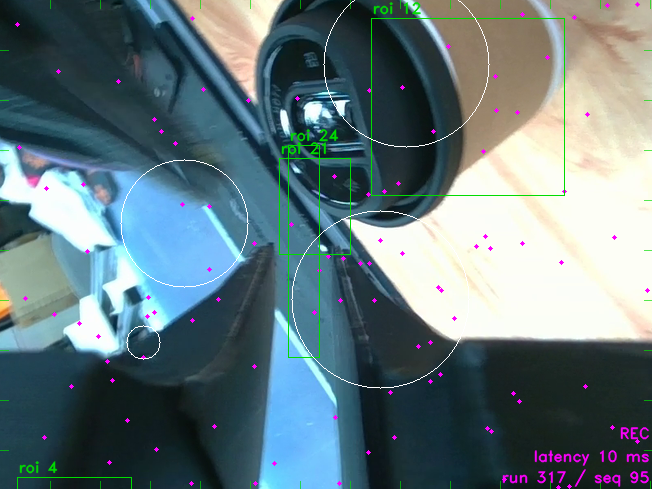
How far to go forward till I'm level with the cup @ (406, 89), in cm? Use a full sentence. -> The cup @ (406, 89) lies ahead of the gripper tips, along the gripper axis, by 3.7 centimetres.
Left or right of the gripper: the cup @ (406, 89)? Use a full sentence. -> Horizontally, the cup @ (406, 89) is offset from the gripper to the right.
